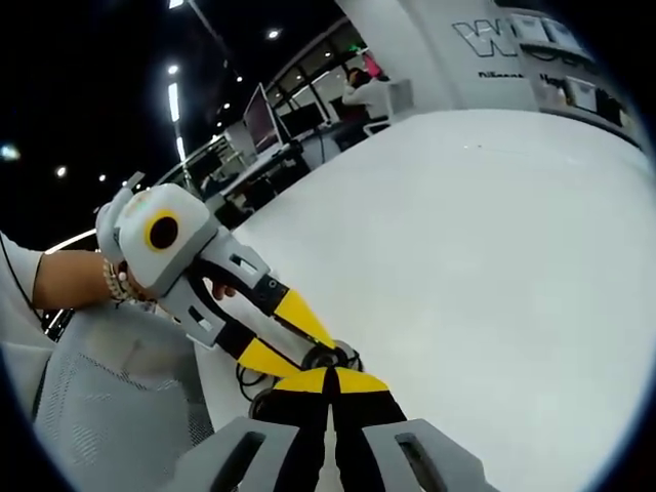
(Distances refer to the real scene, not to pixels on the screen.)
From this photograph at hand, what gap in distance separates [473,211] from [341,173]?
36.0cm

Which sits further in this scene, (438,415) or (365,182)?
(365,182)

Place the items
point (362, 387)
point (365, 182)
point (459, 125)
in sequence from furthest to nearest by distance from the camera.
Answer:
point (459, 125) → point (365, 182) → point (362, 387)

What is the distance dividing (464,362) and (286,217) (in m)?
0.40

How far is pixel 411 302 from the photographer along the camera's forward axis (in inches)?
6.32

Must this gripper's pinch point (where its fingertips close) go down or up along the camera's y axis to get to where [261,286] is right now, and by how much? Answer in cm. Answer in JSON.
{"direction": "up", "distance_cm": 4.4}

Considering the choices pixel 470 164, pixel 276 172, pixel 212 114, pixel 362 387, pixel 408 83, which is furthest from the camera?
pixel 212 114

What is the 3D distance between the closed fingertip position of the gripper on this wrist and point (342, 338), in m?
0.04

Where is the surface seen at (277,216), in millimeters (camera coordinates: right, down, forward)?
(-118, -96, 461)

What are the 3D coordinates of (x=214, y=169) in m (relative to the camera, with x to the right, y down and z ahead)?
(-1.856, -1.453, 2.894)

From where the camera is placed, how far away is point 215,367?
197 mm

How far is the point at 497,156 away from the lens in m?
0.26

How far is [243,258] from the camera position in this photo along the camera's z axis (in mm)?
154

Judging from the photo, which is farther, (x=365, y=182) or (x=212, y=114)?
(x=212, y=114)

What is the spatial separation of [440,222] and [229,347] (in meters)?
0.23

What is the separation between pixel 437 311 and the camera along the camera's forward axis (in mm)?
144

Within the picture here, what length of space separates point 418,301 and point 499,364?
0.08 metres

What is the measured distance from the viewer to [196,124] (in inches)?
128.15

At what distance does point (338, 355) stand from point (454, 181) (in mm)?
276

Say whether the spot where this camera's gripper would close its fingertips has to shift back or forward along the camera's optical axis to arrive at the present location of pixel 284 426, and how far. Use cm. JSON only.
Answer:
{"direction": "back", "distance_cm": 7.5}

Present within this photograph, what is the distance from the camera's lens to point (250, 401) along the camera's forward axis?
0.15 meters

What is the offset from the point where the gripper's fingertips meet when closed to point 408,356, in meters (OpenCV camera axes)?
(0.048, 0.003, 0.004)

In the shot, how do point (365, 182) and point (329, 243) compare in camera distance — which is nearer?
point (329, 243)

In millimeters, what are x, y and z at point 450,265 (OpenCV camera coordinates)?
(104, 5, 167)

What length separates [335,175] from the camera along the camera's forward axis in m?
0.50

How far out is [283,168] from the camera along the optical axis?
266.3cm

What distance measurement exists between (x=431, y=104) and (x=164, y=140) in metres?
4.59
